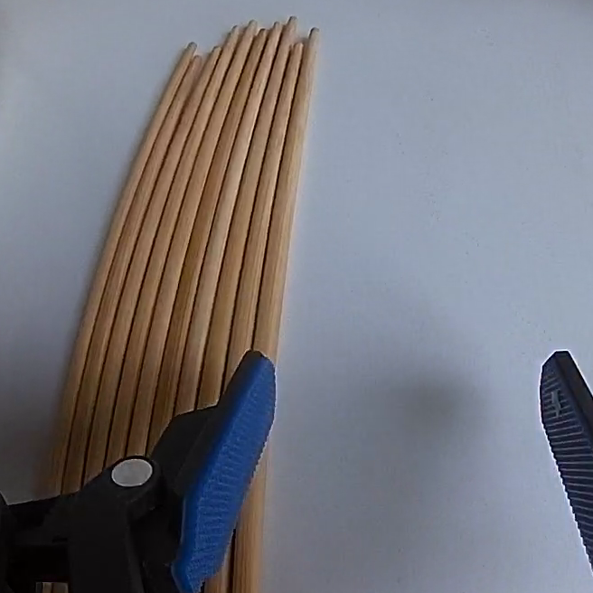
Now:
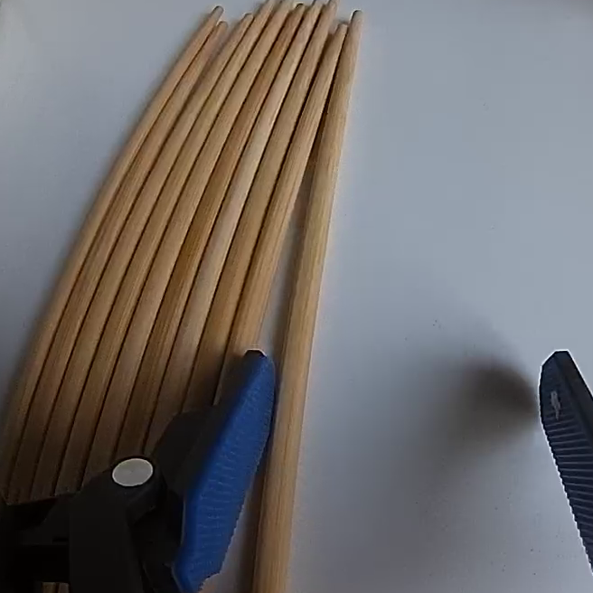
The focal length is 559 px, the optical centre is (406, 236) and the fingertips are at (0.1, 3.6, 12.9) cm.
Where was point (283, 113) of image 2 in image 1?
[256, 134]
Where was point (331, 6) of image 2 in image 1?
[290, 27]
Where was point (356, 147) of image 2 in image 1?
[319, 159]
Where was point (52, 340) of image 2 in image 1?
[87, 354]
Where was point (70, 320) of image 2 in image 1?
[99, 336]
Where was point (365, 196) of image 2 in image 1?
[330, 202]
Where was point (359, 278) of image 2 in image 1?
[331, 277]
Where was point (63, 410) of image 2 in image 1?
[101, 416]
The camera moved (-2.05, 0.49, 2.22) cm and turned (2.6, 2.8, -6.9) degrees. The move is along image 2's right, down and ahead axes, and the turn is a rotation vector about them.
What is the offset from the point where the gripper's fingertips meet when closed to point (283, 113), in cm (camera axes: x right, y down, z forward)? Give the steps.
Same point in image 1: (256, 134)
Lens distortion: small
With the camera's turn undone = (256, 134) rotated by (-2.6, -2.8, 6.9) degrees = (240, 140)
Parallax in x = 240 - 283 = -43 px
Pixels from centre = 240 - 406 = -166 px
Depth = (focal length * move right - pixels from centre * move ahead) / parallax = (559 * (-2.05) - (-166) * 2.22) / (-43) = (-1145.95 - (-368.52)) / (-43) = -777.43 / (-43) = 18.1 cm
Right of the camera ~ -4.2 cm
Down from the camera ~ -4.1 cm
From the fingertips = (right, down, depth) - fingertips = (-4.2, -4.1, 18.1) - (0.1, 3.6, 12.9) = (-4.3, -7.7, 5.2) cm
Between the fingers? no
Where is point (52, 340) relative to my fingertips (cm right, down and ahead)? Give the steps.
Same point in image 1: (87, 354)
Lens distortion: too large to triangulate
Estimated depth ~ 12.6 cm
Right of the camera ~ -9.5 cm
Down from the camera ~ 2.8 cm
From the fingertips = (right, down, depth) - fingertips = (-9.5, 2.8, 12.6) - (0.1, 3.6, 12.9) = (-9.6, -0.8, -0.3) cm
Between the fingers? no
